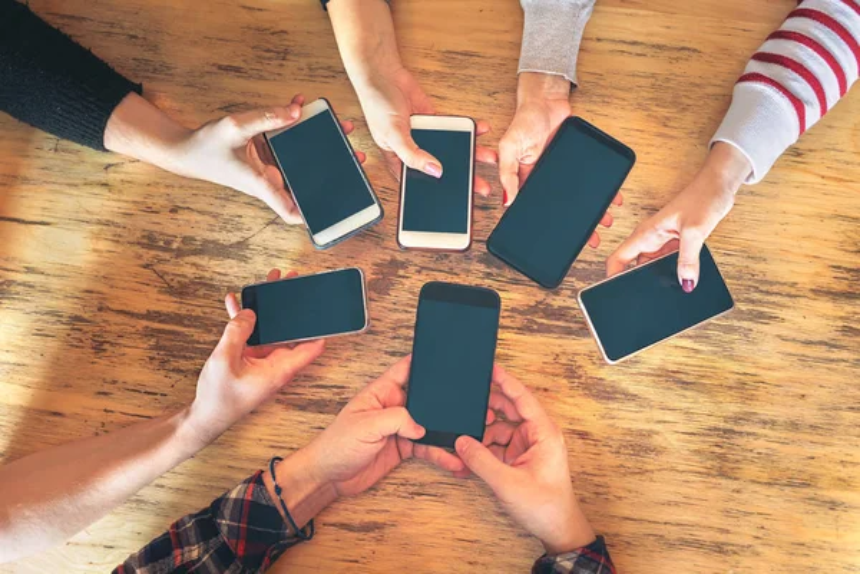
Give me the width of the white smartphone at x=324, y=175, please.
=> 0.068 m
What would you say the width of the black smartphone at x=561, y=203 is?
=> 0.077 m
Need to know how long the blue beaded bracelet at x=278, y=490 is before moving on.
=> 0.075 m
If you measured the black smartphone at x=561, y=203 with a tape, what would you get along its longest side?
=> 0.148 m
